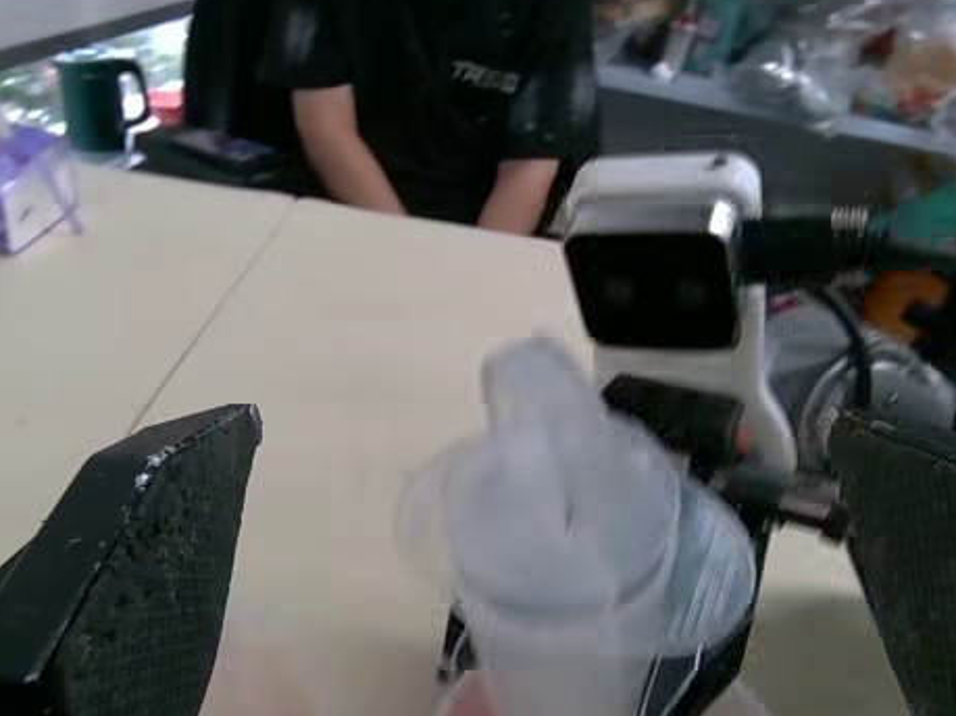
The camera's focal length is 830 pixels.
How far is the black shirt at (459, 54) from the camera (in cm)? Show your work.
Physical size ≈ 41.9 cm
Opposite edges: (267, 52), (590, 57)
Apparent size = sqrt((590 - 267)^2 + (57 - 52)^2) = 323 px
Depth = focal length * physical size / apparent size = 830 * 41.9 / 323 = 107.7 cm
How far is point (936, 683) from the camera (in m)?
0.08
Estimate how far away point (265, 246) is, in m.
0.64
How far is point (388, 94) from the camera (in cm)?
107.2
